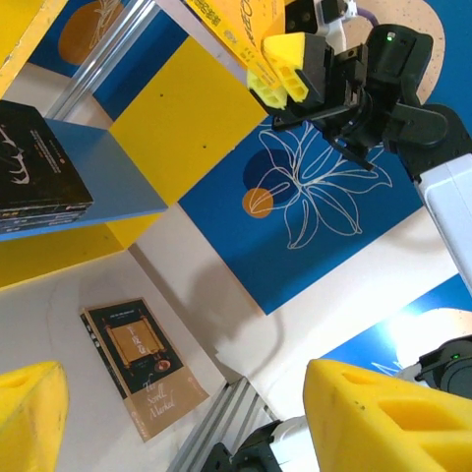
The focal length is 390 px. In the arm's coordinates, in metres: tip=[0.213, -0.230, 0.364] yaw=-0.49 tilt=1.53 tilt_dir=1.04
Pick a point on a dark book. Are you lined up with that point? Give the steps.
Dark book: pixel (14, 172)
Going straight down, the gripper lands: below the image
Gap right in the image ~ -0.086 m
Gap up in the image ~ 0.300 m
Image right, in the arm's axes = (cos(yaw), sin(yaw)) = (cos(-0.49), sin(-0.49)) = (0.882, -0.471)
Image up, in the arm's axes = (-sin(yaw), cos(yaw)) = (0.471, 0.882)
Move = gap right * image right + gap up * image up = -0.086 * (0.882, -0.471) + 0.300 * (0.471, 0.882) = (0.065, 0.305) m
Goal = tip + move = (0.213, -0.230) + (0.065, 0.305) = (0.278, 0.075) m
Length of the move = sqrt(0.065**2 + 0.305**2) = 0.312 m
Lined up (within 0.02 m)? 0.312 >= 0.02, so no
